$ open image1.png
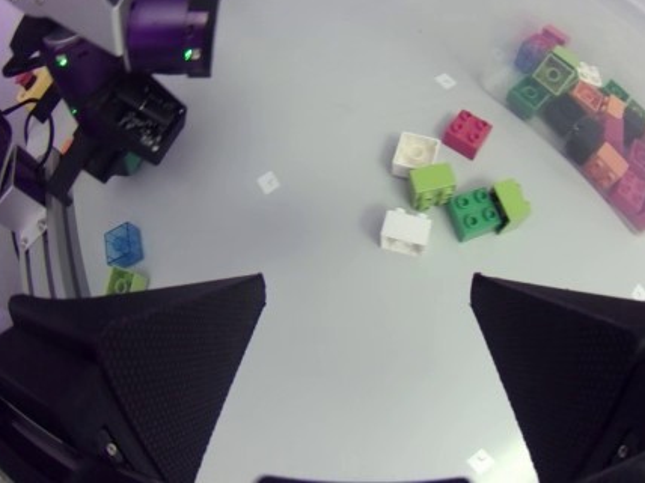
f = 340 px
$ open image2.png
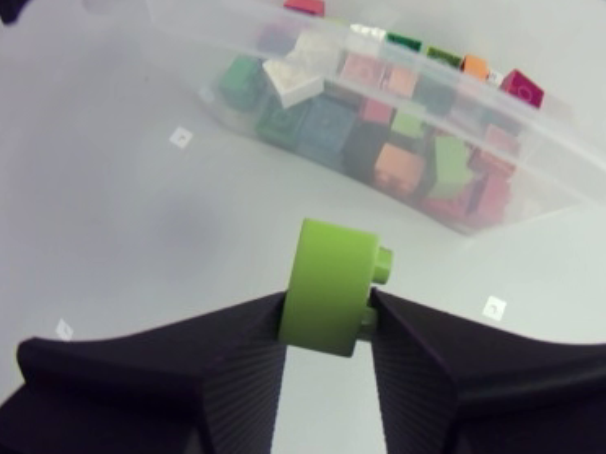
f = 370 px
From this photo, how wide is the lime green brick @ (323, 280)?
0.018 m
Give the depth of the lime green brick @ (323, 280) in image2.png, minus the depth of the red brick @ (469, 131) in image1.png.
-0.198 m
